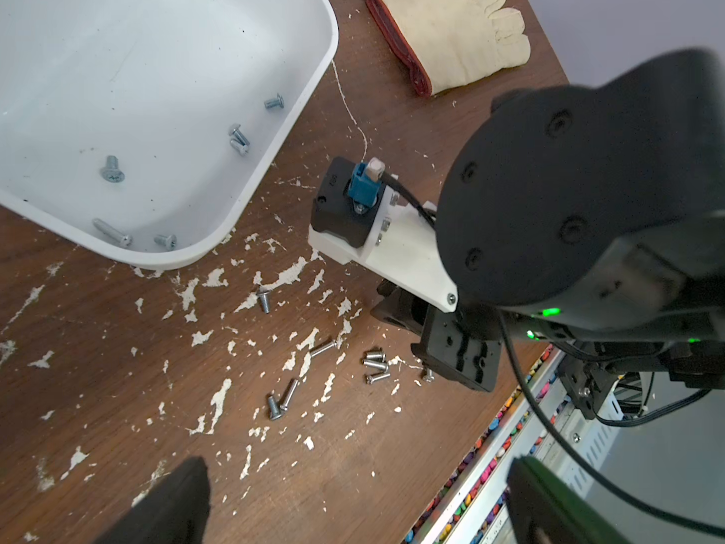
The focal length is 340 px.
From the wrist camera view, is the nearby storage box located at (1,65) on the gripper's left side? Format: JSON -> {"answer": true}
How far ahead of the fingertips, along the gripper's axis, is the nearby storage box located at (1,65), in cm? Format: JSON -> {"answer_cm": 18.0}
